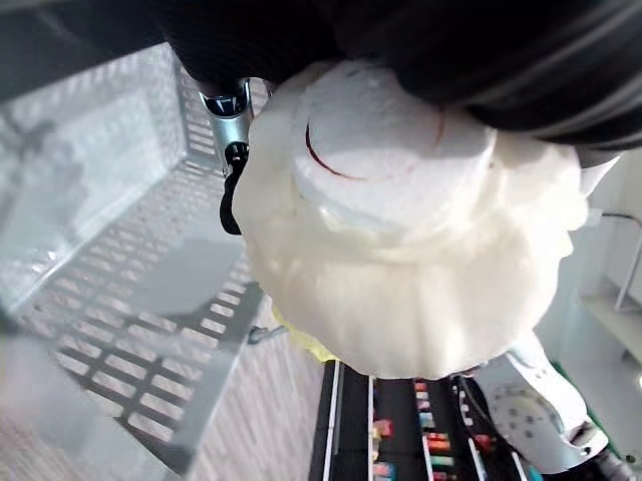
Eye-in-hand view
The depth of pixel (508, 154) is 0.063 m.
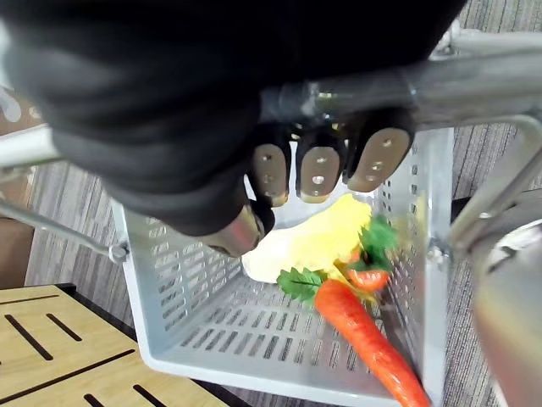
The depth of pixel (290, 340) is 0.276 m.
